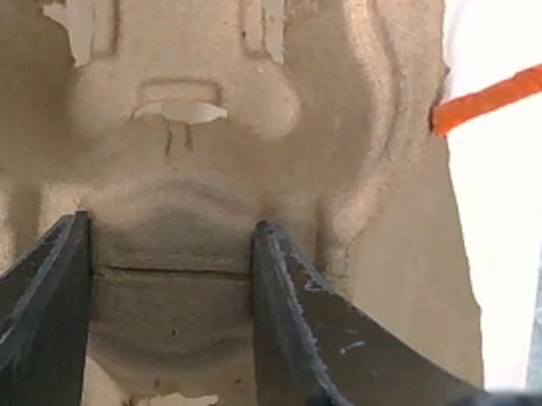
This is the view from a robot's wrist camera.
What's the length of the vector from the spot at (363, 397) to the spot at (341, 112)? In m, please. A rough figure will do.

around 0.10m

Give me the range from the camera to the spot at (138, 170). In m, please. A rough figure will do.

around 0.16m

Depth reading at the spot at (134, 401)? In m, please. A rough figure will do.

around 0.17m

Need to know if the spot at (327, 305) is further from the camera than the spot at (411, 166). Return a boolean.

false

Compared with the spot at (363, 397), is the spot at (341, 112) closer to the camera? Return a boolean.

false

